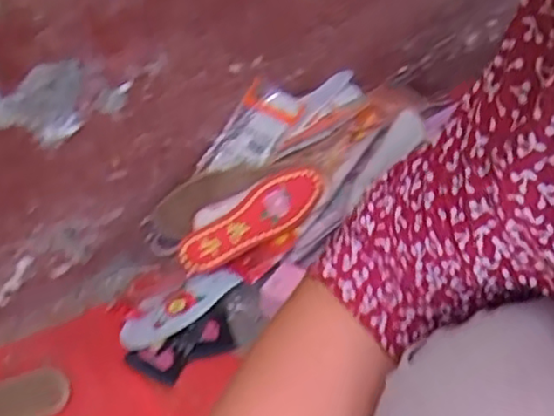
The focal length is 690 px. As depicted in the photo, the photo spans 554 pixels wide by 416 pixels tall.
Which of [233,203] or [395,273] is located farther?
[233,203]

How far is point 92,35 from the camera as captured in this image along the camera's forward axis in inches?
29.74

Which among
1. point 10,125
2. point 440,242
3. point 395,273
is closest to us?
point 440,242

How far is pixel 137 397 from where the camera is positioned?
81.9 centimetres

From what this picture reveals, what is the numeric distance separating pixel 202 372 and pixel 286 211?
236 mm

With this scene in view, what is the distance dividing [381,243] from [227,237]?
1.673ft

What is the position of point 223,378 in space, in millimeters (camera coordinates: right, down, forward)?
(-65, 209, 841)

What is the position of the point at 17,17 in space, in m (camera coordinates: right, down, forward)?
(-0.264, -0.193, 0.692)

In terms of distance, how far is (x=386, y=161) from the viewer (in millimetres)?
1018

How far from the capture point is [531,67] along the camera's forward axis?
0.882 ft

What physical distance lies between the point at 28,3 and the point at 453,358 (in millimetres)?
578

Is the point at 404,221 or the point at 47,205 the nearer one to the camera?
the point at 404,221

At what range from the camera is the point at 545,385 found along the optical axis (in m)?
0.277

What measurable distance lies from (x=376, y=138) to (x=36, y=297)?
1.735 ft

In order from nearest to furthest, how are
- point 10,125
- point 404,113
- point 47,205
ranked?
point 10,125 < point 47,205 < point 404,113

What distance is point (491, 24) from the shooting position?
1.264 metres

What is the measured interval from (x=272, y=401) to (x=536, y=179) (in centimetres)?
19.3

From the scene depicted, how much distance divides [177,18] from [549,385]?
2.161ft

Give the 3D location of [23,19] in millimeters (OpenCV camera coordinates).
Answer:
(-259, -193, 696)

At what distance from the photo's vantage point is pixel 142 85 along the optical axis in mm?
834

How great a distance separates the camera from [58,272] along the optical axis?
90.3 cm

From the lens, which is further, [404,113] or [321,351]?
[404,113]

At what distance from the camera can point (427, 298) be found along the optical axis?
0.397 metres
